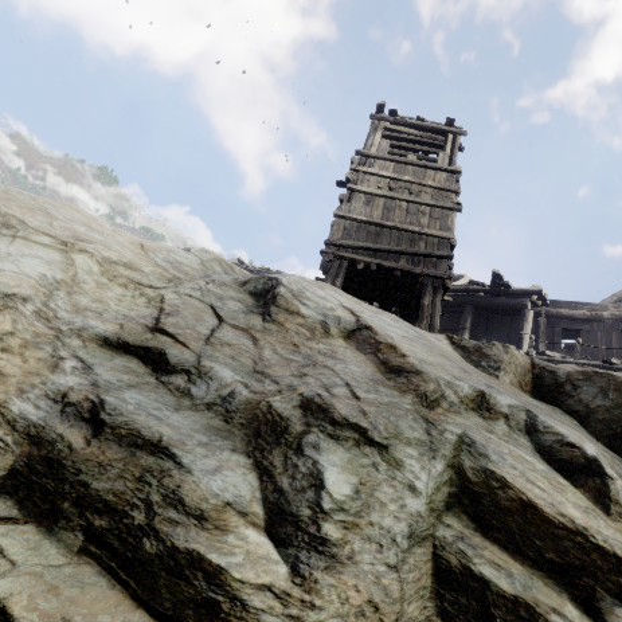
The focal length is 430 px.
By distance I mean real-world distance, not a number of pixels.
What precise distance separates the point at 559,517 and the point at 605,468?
2.34ft

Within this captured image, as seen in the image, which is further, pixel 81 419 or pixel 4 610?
pixel 81 419

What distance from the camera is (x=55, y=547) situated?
103 inches

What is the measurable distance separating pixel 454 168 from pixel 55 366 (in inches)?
505

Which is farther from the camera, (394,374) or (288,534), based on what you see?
(394,374)

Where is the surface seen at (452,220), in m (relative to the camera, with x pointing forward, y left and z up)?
(12.63, -4.30, 2.75)

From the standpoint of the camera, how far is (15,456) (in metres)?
2.76

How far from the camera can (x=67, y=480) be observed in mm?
2681

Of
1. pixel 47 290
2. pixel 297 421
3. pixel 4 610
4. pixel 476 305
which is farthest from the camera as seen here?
pixel 476 305

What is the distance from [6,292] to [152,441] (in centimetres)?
154

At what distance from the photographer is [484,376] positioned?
512 cm

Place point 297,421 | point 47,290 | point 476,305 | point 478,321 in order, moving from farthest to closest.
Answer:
point 478,321
point 476,305
point 47,290
point 297,421

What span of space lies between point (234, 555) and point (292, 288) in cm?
265

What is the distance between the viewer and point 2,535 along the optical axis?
257cm

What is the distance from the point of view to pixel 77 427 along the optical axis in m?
2.76

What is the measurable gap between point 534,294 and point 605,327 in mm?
3213

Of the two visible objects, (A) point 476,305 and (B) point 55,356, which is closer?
(B) point 55,356

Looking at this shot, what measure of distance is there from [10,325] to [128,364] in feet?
2.66

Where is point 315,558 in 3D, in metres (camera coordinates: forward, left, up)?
(2.63, -0.03, -1.43)

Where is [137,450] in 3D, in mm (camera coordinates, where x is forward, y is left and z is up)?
(2693, 1022, -820)

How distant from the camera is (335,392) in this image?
3.28 meters

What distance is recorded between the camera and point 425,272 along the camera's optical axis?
11976 millimetres

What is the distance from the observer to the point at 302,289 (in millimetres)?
4689
